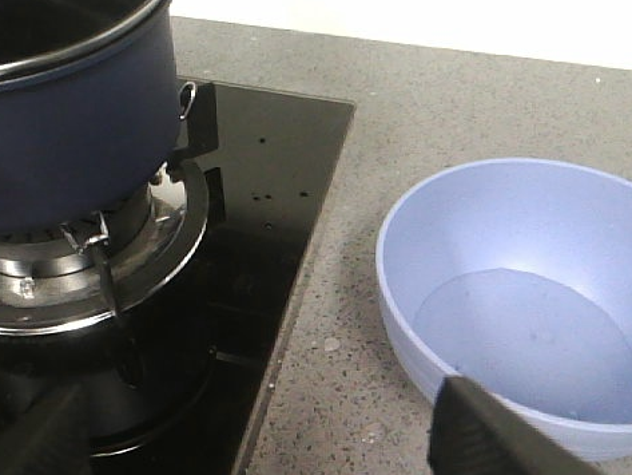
In the gripper's forward direction, the gap from the tips to the burner located at x=30, y=282 measures 23cm.
The left/right displacement of the burner located at x=30, y=282 relative to the tool tip is 12cm left.
